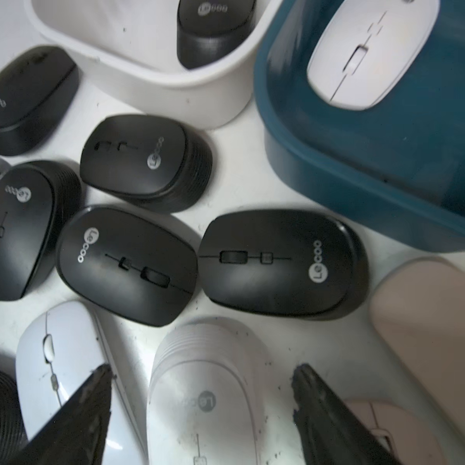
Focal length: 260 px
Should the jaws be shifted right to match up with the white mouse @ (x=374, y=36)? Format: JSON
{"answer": true}
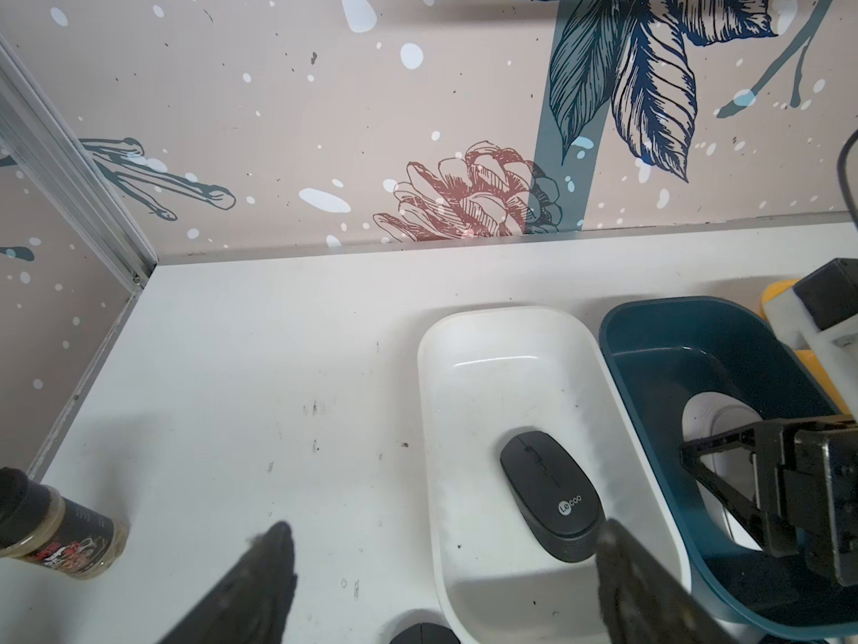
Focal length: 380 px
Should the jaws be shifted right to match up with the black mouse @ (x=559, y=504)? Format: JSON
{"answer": true}
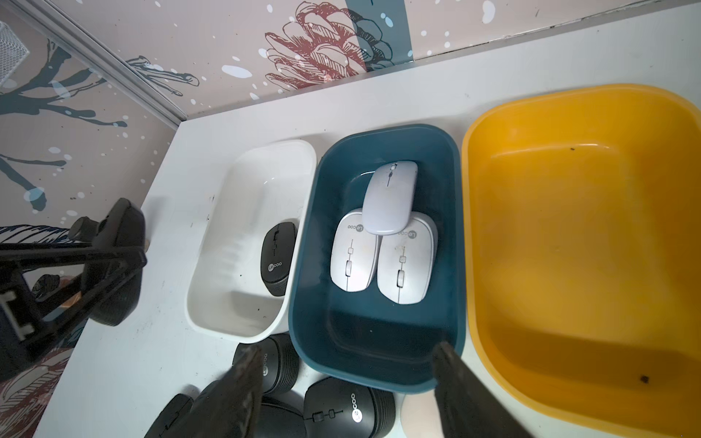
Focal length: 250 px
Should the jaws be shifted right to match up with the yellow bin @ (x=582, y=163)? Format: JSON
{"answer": true}
